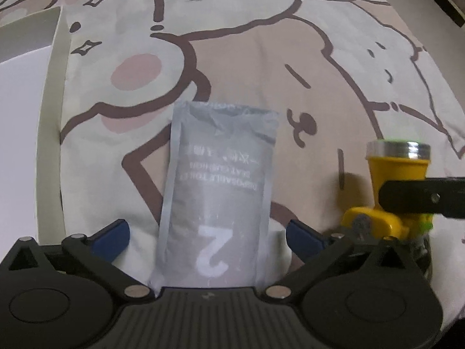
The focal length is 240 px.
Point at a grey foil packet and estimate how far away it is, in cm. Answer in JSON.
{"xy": [218, 188], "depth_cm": 14.1}
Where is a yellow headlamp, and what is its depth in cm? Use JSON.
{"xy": [398, 163], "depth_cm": 10.7}
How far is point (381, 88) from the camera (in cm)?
22.9
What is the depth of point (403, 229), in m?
0.10
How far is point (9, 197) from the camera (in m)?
0.14
